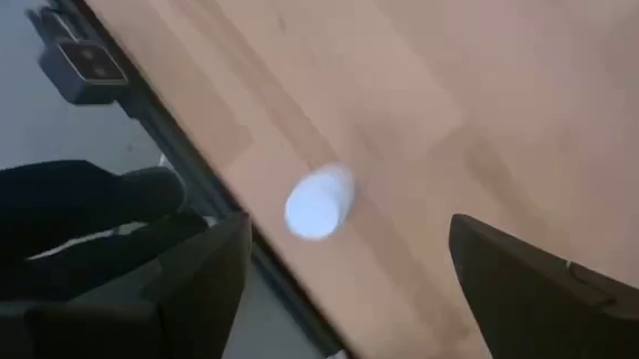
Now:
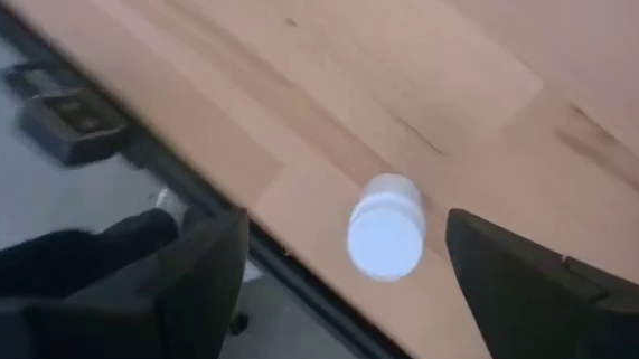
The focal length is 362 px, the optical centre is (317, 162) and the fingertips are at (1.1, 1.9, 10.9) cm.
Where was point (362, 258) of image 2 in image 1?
[294, 222]
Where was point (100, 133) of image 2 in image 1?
[104, 82]
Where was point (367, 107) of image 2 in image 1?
[328, 106]
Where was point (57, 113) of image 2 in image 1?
[70, 57]
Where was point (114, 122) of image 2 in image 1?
[119, 75]
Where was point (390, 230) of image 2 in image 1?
[317, 201]
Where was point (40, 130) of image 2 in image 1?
[54, 69]
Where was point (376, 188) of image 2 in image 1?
[321, 171]
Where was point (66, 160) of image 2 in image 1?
[72, 98]
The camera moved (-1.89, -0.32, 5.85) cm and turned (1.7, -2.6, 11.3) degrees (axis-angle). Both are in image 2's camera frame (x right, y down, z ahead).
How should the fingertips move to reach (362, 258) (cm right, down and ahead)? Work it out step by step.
Match in image 1: (294, 222)
Lens distortion: small
Without the rotation = (294, 222) rotated by (-1.7, 2.6, -11.3) degrees = (324, 235)
Disparity in x = 324 − 362 = -38 px
Pixels from centre = 324 − 317 = 7 px
Depth = (focal length × move right − pixels from centre × move ahead) / disparity = (362 × (-1.89) − 7 × 5.85) / (-38) = (-684.18 − 40.95) / (-38) = -725.13 / (-38) = 19.1 cm
Right of the camera = (x − centre x) × depth / focal length = (362 − 317) × 19.1 / 362 = 2.4 cm
Down from the camera = (y − centre y) × depth / focal length = (258 − 162) × 19.1 / 362 = 5.1 cm
Offset = (right, down, depth) − fingertips = (2.4, 5.1, 19.1) − (1.1, 1.9, 10.9) = (1.3, 3.2, 8.2) cm
If I closed now, would that point be between the fingertips? no
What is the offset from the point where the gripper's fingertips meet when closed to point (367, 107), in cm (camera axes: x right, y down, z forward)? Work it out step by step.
Match in image 1: (328, 106)
Lens distortion: small
Without the rotation = (328, 106) rotated by (-1.7, 2.6, -11.3) degrees = (334, 114)
Disparity in x = 334 − 367 = -33 px
Pixels from centre = 334 − 317 = 17 px
Depth = (focal length × move right − pixels from centre × move ahead) / disparity = (362 × (-1.89) − 17 × 5.85) / (-33) = (-684.18 − 99.45) / (-33) = -783.63 / (-33) = 23.7 cm
Right of the camera = (x − centre x) × depth / focal length = (367 − 317) × 23.7 / 362 = 3.3 cm
Down from the camera = (y − centre y) × depth / focal length = (107 − 162) × 23.7 / 362 = -3.6 cm
Offset = (right, down, depth) − fingertips = (3.3, -3.6, 23.7) − (1.1, 1.9, 10.9) = (2.2, -5.5, 12.8) cm
If I closed now, would that point be between the fingertips? no
